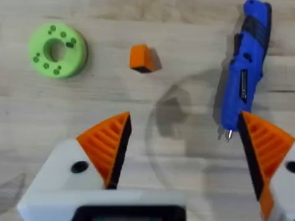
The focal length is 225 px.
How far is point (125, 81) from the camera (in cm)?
38.5
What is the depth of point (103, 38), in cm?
38.0
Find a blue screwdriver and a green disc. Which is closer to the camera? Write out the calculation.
Blue screwdriver: at (246, 61), depth ~ 34.0 cm
Green disc: at (58, 49), depth ~ 38.0 cm
Comparison: 34.0 < 38.0
Answer: blue screwdriver
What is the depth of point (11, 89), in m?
0.389
